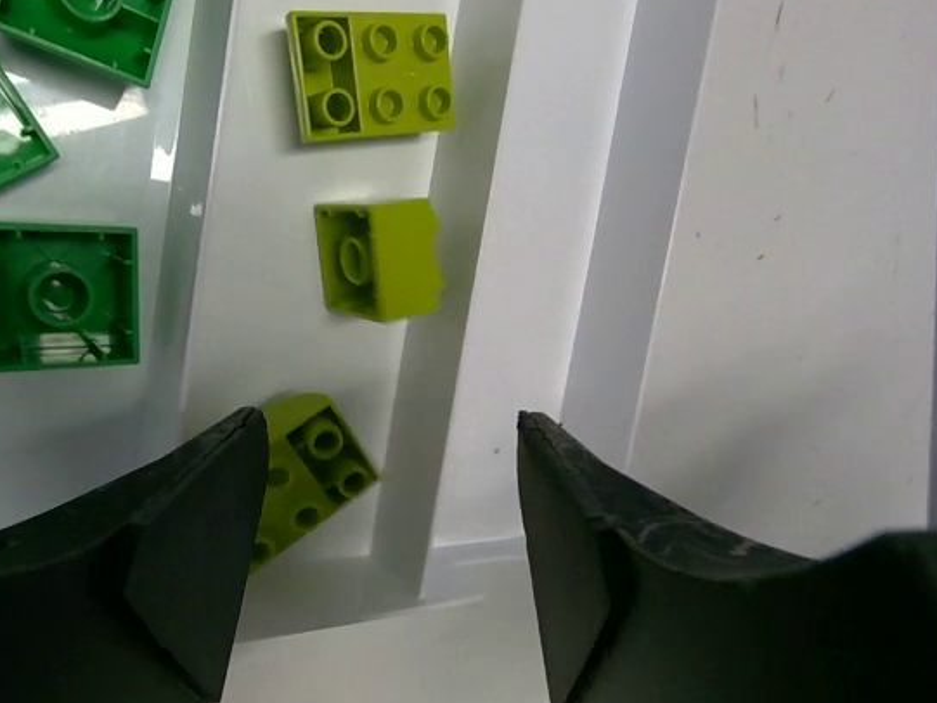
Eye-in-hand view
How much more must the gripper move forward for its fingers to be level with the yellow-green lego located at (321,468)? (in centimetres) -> 1.6 cm.
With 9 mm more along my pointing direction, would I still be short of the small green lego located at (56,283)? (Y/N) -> Y.
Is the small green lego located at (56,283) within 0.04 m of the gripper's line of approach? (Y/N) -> N.
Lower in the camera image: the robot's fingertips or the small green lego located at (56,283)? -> The robot's fingertips.
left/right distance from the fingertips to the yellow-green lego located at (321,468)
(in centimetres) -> 2.2 cm to the left.
